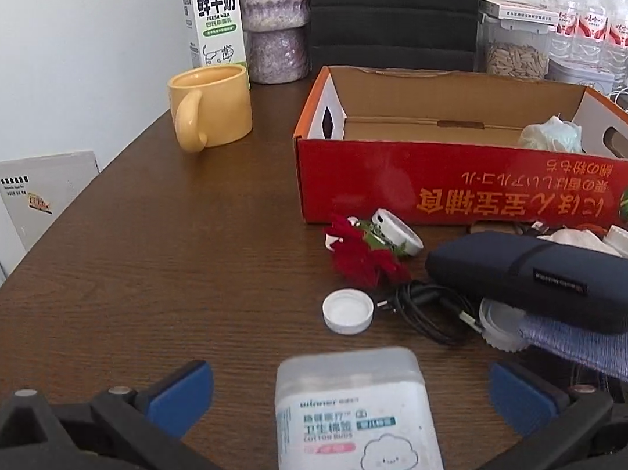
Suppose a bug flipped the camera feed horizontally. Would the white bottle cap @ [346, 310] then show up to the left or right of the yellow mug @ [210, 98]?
Left.
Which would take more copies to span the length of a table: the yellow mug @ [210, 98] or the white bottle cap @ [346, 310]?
The white bottle cap.
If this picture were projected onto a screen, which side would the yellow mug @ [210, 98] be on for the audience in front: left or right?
Left.
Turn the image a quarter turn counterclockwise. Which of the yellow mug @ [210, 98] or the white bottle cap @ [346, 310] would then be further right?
The white bottle cap.
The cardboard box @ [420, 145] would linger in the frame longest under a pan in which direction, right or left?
Right.
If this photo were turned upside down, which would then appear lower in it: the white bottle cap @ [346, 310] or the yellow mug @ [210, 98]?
The yellow mug.
